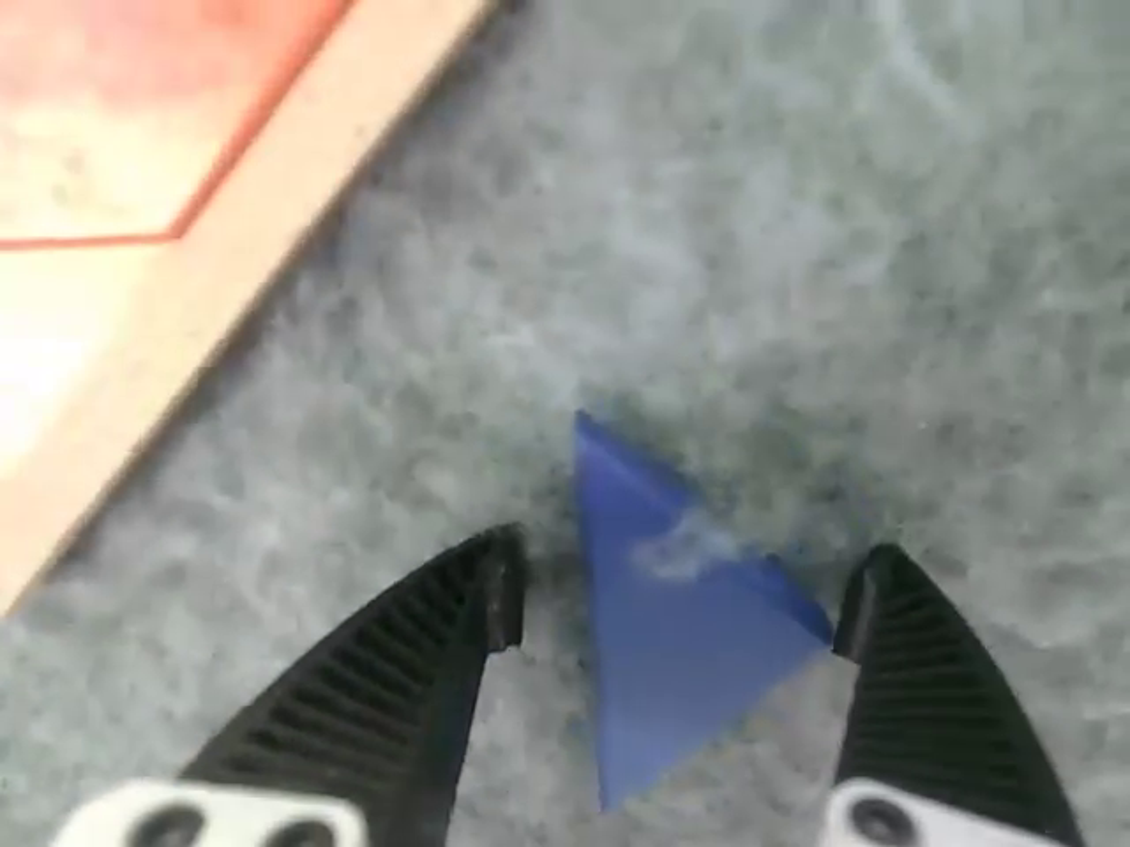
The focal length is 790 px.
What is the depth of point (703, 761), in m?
0.134
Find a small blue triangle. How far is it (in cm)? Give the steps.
Pixel: (703, 625)
Endpoints: (591, 610), (804, 594)
Apparent size = sqrt((804 - 591)^2 + (610 - 594)^2) = 214 px
True size: about 3.1 cm
Depth = focal length * true size / apparent size = 790 * 3.1 / 214 = 11.4 cm
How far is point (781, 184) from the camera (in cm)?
9.6
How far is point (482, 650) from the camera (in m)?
0.110
